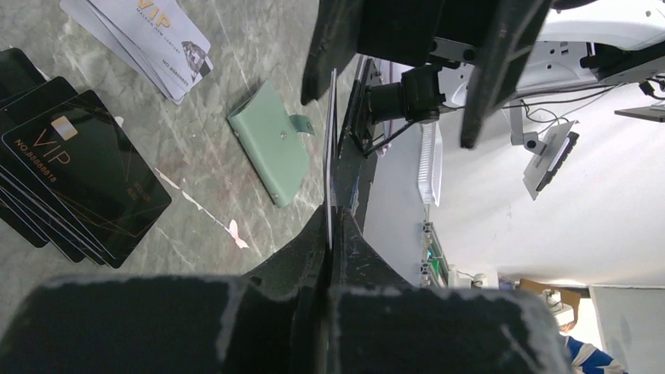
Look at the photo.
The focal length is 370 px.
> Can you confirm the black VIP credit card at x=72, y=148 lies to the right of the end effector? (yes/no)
no
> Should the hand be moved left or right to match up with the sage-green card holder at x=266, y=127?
left
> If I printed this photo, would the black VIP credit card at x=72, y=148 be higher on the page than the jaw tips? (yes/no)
yes
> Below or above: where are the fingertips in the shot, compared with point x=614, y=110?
below
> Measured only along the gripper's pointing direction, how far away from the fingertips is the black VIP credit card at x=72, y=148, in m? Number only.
0.052
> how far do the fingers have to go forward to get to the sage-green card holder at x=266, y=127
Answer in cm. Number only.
17.0
